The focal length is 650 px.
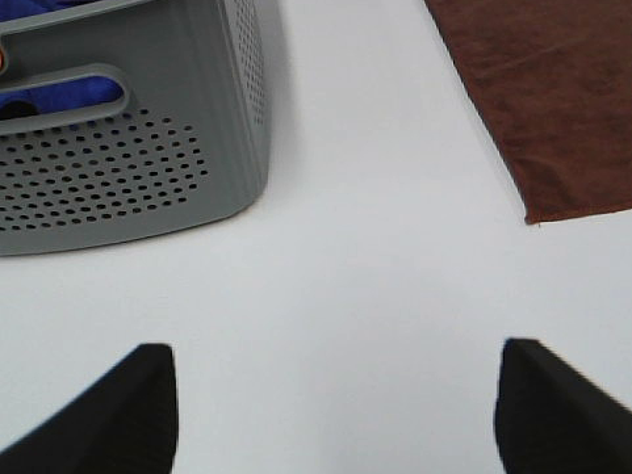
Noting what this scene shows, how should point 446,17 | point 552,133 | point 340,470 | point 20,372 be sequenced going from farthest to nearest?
point 446,17
point 552,133
point 20,372
point 340,470

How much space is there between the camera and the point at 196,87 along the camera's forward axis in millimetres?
373

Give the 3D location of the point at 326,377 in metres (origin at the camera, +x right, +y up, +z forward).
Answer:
(0.006, -0.085, 0.396)

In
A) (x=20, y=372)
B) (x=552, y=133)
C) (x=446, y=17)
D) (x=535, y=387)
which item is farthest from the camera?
(x=446, y=17)

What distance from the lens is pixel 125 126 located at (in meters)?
0.382

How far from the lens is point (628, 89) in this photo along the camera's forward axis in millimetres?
520

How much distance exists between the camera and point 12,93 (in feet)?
1.231

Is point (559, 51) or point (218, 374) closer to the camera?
point (218, 374)

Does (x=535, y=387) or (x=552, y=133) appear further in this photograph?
(x=552, y=133)

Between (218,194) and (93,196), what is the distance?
8.1cm

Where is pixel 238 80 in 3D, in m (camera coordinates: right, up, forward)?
(-0.047, 0.095, 0.394)

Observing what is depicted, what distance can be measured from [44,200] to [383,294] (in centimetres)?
22.7

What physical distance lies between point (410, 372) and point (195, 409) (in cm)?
13.0

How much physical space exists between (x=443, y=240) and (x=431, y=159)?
80 mm

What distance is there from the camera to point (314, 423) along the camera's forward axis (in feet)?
1.243

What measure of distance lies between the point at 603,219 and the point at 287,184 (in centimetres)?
22.9

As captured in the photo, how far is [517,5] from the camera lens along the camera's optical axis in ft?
1.987

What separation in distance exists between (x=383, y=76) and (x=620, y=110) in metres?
0.195

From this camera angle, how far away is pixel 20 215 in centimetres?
43.5

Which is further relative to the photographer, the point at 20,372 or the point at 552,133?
the point at 552,133

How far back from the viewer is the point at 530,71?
546 millimetres

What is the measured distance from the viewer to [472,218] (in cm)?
45.9

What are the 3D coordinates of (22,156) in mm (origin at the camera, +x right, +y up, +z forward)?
(-173, 48, 391)
